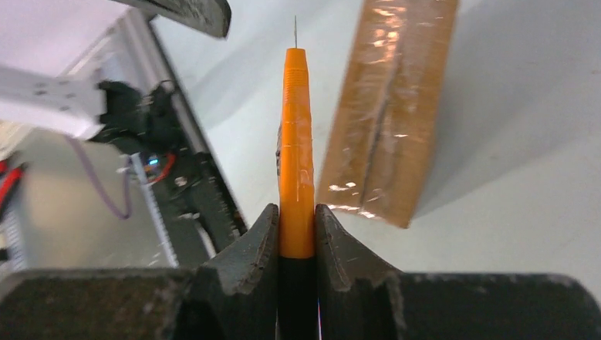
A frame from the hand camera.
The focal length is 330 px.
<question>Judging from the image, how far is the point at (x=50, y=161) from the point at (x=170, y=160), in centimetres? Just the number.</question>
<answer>34.1</answer>
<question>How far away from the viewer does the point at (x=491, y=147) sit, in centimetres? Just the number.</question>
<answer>38.7</answer>
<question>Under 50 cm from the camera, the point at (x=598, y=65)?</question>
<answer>Yes</answer>
